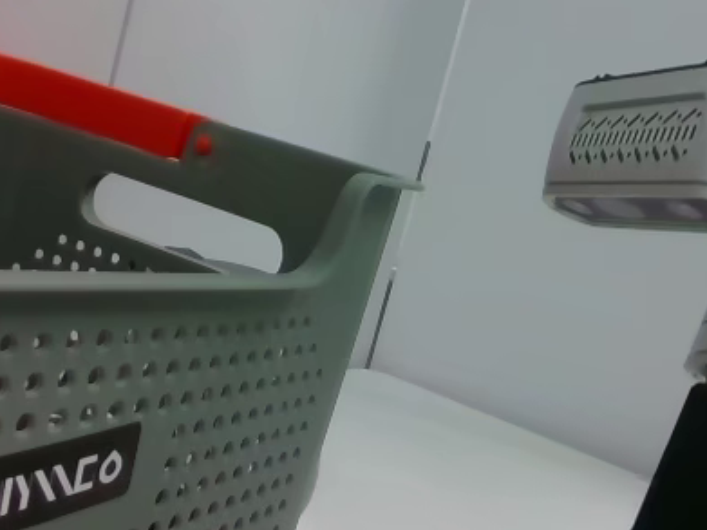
Q: Would you say point (505, 174) lies more than 200 cm from where the camera is? (Y/N)
A: N.
Q: I want to know how far point (324, 38) is from the camera.
A: Around 77.1 cm.
Q: Straight-line distance, point (207, 35) to point (505, 174)?
A: Approximately 34.0 cm.
